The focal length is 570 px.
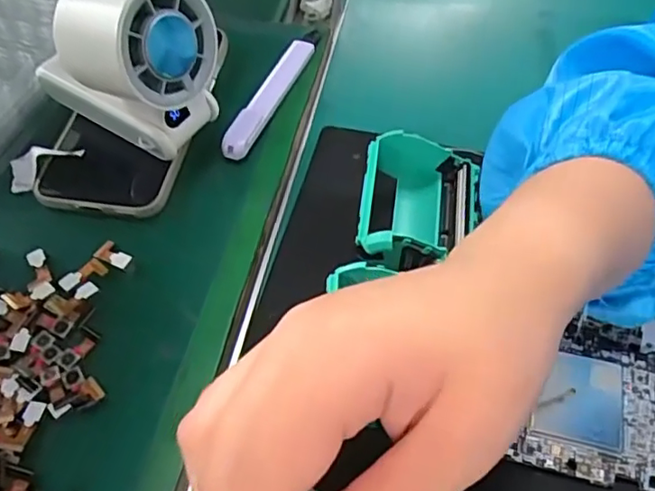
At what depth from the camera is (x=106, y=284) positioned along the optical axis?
29.5 cm

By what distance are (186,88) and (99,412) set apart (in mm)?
164

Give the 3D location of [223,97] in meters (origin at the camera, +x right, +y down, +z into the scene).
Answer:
(-0.066, -0.094, 0.363)

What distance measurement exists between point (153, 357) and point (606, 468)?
211 millimetres

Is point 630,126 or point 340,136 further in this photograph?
point 340,136

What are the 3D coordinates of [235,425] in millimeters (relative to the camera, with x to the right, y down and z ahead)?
(-23, 45, 142)

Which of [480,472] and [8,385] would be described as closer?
[480,472]

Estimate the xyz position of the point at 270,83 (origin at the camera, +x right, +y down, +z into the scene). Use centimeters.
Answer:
(-3.7, -10.5, 37.3)

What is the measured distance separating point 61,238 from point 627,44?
307 millimetres

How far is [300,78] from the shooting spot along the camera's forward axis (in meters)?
0.389

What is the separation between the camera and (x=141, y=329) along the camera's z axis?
28.2 cm

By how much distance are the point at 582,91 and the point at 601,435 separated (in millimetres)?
154

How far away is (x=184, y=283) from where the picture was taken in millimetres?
298

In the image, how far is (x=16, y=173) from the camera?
1.122 ft

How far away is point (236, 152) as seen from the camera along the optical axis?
0.340m

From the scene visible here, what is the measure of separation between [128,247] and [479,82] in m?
0.691

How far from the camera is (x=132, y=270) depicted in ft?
0.987

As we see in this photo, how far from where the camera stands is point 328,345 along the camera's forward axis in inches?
5.43

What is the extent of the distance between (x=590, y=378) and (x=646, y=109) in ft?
0.397

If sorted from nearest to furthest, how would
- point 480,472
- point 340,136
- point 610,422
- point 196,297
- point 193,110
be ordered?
point 480,472, point 610,422, point 196,297, point 193,110, point 340,136

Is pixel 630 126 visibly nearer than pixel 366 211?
Yes

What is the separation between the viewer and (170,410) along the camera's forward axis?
0.262 m

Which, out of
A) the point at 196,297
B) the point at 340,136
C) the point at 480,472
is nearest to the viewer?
the point at 480,472
